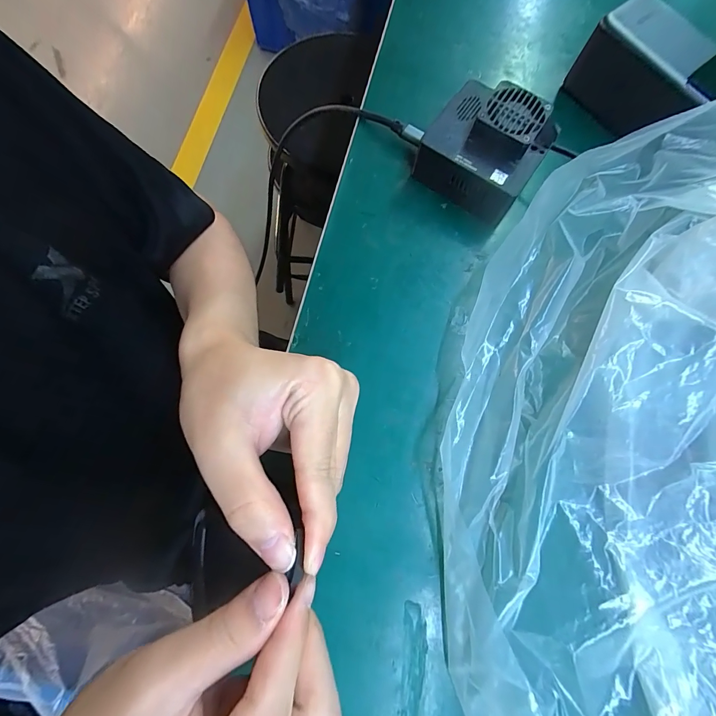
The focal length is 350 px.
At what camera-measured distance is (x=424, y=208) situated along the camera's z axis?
266 mm

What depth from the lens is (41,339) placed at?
0.193 m

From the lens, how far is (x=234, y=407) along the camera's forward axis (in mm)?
147

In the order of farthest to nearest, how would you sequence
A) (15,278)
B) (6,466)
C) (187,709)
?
(6,466) → (15,278) → (187,709)

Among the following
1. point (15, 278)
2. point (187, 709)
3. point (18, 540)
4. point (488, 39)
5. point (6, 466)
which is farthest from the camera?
point (488, 39)

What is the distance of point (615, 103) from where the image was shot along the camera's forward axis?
0.274 metres

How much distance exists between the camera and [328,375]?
152 millimetres

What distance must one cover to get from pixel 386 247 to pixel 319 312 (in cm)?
7.0

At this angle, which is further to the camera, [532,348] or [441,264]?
[441,264]

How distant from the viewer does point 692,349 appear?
0.553 ft

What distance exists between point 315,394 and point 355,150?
215 millimetres

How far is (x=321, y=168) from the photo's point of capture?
0.600 m

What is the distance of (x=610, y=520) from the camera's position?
19.0 cm

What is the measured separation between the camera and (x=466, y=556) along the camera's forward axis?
0.205m

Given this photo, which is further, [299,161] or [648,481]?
[299,161]

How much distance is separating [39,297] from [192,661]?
188mm

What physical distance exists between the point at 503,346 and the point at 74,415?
0.923ft

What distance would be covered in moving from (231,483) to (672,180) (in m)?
0.313

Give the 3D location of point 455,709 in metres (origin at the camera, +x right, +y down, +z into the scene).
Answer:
(0.051, 0.187, 0.187)

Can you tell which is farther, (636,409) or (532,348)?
(532,348)

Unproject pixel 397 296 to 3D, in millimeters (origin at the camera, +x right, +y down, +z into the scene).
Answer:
(28, -43, 246)

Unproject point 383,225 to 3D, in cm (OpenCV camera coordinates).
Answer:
(1.9, -9.8, 26.1)

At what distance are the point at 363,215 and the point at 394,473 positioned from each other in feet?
0.599
